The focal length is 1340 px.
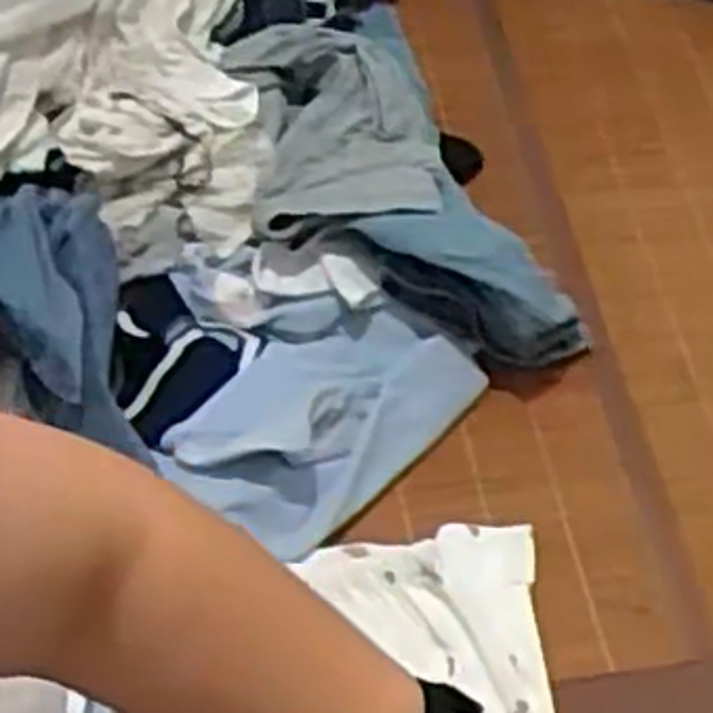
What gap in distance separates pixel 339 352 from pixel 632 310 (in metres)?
0.280

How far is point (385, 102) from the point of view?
1.217 meters

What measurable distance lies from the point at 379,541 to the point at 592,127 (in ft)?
1.821

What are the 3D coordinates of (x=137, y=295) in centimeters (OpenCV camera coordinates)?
(-17.4, -4.8, 107.2)

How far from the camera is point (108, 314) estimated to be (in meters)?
1.037

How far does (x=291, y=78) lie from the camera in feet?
4.006

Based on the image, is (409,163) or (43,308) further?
(409,163)

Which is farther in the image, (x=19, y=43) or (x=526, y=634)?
(x=19, y=43)

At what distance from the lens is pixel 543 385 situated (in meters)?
1.164

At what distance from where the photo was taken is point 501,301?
1.074 metres

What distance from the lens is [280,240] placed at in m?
1.111

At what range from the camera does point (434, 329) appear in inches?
44.91

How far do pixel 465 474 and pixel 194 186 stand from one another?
1.081 ft

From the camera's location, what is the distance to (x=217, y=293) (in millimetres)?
1103

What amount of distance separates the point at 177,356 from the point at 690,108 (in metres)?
0.634

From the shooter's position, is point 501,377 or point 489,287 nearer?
point 489,287

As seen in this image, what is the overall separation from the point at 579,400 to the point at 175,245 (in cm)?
36.9

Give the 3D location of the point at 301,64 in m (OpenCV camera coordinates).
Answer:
(-0.049, -0.263, 1.216)

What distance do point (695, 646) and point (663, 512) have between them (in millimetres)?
115

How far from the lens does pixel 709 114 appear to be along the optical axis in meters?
1.382

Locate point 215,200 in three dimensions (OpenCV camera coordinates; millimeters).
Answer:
(-118, -130, 1128)
